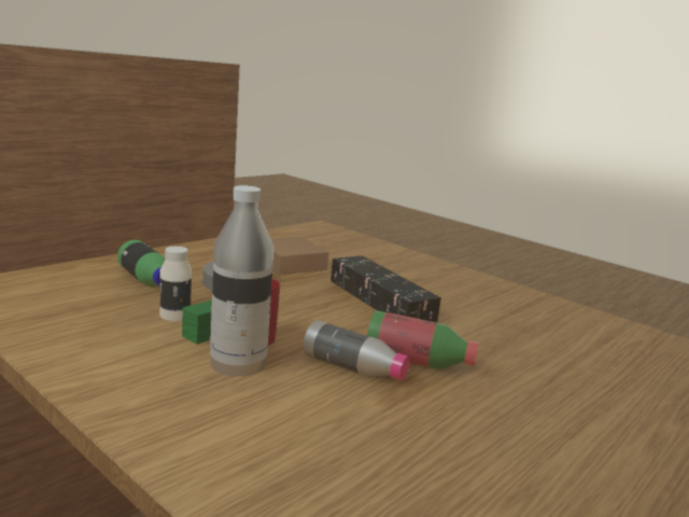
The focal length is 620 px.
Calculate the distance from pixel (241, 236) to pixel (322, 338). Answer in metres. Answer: 0.173
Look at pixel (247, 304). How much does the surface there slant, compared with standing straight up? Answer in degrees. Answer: 0
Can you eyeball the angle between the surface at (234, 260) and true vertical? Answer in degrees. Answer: 0
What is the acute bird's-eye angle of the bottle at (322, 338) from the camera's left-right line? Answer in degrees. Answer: 29
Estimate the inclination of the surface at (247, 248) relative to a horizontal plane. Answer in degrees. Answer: 64
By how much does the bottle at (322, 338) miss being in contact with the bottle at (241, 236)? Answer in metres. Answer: 0.046
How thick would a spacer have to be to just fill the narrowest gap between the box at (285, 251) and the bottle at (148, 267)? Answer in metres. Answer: 0.192
